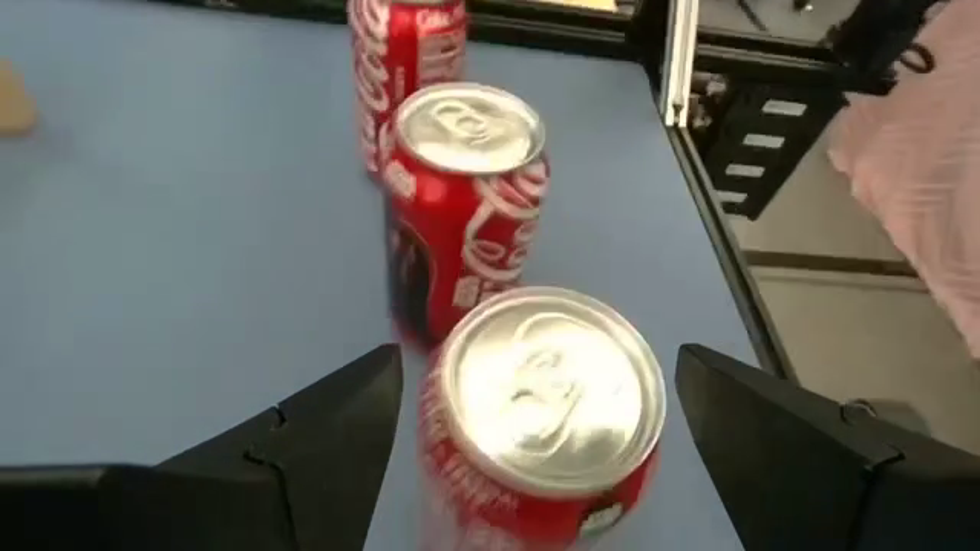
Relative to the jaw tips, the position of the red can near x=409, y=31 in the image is higher.
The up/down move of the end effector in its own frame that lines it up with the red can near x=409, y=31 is 8.9 cm up.
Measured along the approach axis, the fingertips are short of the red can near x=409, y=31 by 18.3 cm.
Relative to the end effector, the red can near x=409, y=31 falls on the left.
